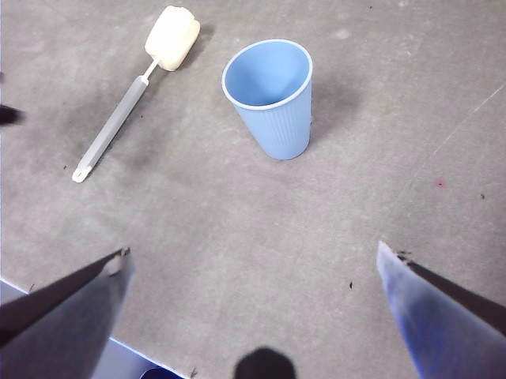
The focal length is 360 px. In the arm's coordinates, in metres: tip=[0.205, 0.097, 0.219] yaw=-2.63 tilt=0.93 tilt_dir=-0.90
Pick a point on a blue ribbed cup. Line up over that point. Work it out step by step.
Blue ribbed cup: at (266, 79)
Where the gripper would land: (305, 341)
Error right in the picture ≈ -0.019 m
Error up in the picture ≈ 0.238 m
Picture right, in the arm's axes = (cos(yaw), sin(yaw)) = (cos(-2.63), sin(-2.63)) = (-0.872, -0.490)
Picture up, in the arm's axes = (-sin(yaw), cos(yaw)) = (0.490, -0.872)
Move = error right × picture right + error up × picture up = -0.019 × (-0.872, -0.490) + 0.238 × (0.490, -0.872) = (0.133, -0.198) m
Target = tip + move = (0.205, 0.097) + (0.133, -0.198) = (0.338, -0.101) m
Distance to move = √(0.133² + (-0.198)²) = 0.239 m
Lined up already (within 0.02 m)? 0.239 ≥ 0.02, so no
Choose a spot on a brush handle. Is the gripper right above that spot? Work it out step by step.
Brush handle: at (90, 158)
Where the gripper would land: (305, 341)
Error right in the picture ≈ -0.256 m
Error up in the picture ≈ 0.217 m
Picture right, in the arm's axes = (cos(yaw), sin(yaw)) = (cos(-2.63), sin(-2.63)) = (-0.872, -0.490)
Picture up, in the arm's axes = (-sin(yaw), cos(yaw)) = (0.490, -0.872)
Move = error right × picture right + error up × picture up = -0.256 × (-0.872, -0.490) + 0.217 × (0.490, -0.872) = (0.330, -0.064) m
Target = tip + move = (0.205, 0.097) + (0.330, -0.064) = (0.535, 0.033) m
Distance to move = √(0.330² + (-0.064)²) = 0.336 m
Lined up (within 0.02 m)? 0.336 ≥ 0.02, so no
